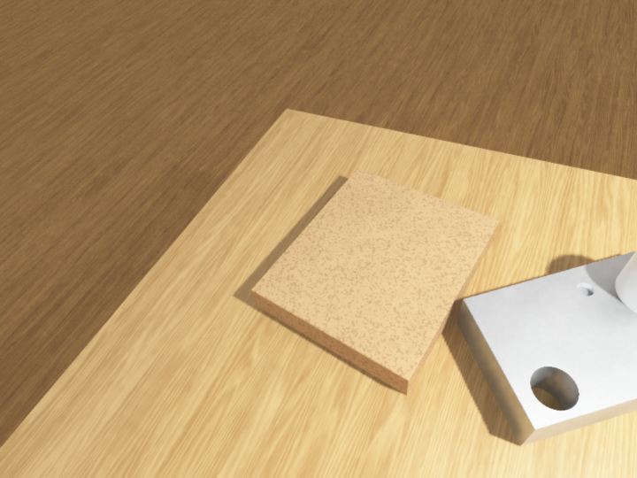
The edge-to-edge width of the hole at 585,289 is 0.014 metres.
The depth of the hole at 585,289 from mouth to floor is 0.006 metres.
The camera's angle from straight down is 40 deg.
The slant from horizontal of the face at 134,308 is 0 deg.
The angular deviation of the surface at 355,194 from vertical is 90 deg.
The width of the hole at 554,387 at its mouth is 0.034 metres.
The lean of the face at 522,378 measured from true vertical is 90 deg.
